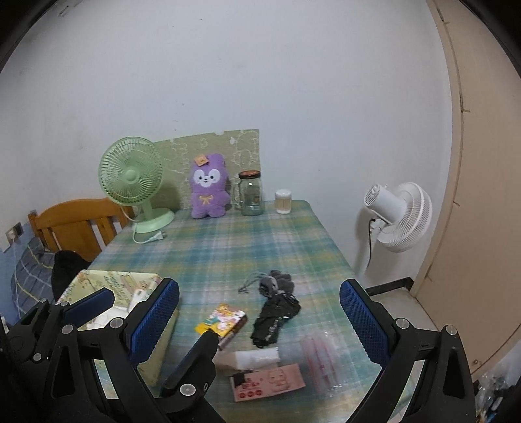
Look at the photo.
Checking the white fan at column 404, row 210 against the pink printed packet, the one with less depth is the pink printed packet.
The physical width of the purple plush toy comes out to 4.6 inches.
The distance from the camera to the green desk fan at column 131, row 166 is 18.7 inches.
